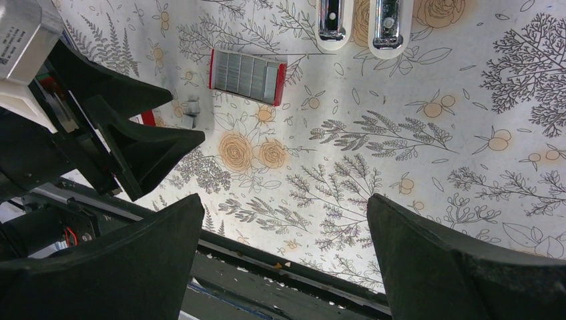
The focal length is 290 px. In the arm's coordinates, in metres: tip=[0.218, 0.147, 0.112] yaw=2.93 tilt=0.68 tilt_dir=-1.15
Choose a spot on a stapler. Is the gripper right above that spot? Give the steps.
Stapler: pixel (332, 23)
Going straight down, the gripper lands at: (341, 145)
Gap right in the image: about -0.007 m
Gap up in the image: about 0.091 m
Image right, in the arm's axes = (cos(yaw), sin(yaw)) = (cos(2.93), sin(2.93)) = (-0.978, 0.210)
Image up, in the arm's axes = (-sin(yaw), cos(yaw)) = (-0.210, -0.978)
Move = gap right * image right + gap up * image up = -0.007 * (-0.978, 0.210) + 0.091 * (-0.210, -0.978) = (-0.012, -0.090) m
Target = tip + move = (0.218, 0.147) + (-0.012, -0.090) = (0.206, 0.057) m
Distance to move = sqrt((-0.012)^2 + (-0.090)^2) = 0.091 m
Lined up (within 0.02 m)? 0.091 >= 0.02, so no
